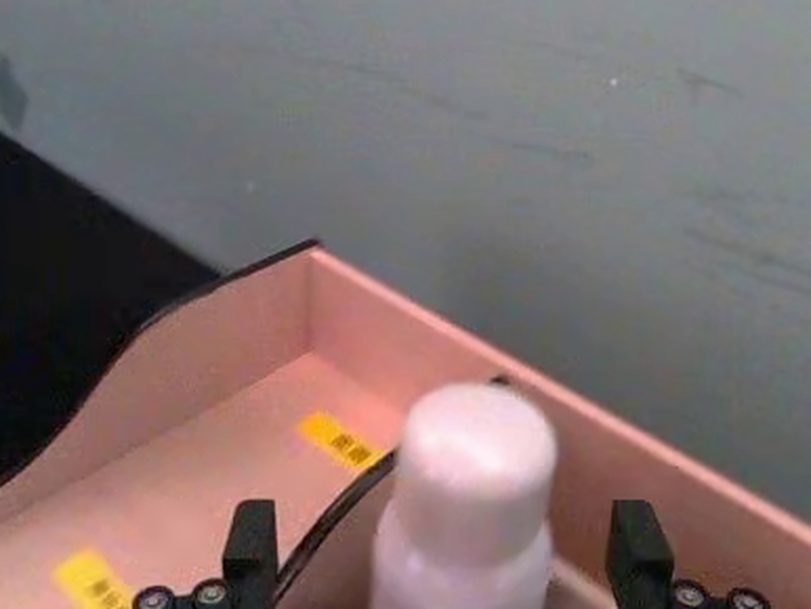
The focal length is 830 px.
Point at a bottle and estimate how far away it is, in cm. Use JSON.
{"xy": [463, 544], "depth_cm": 18.1}
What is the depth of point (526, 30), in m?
0.347
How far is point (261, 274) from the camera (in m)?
0.335
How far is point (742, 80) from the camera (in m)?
0.294
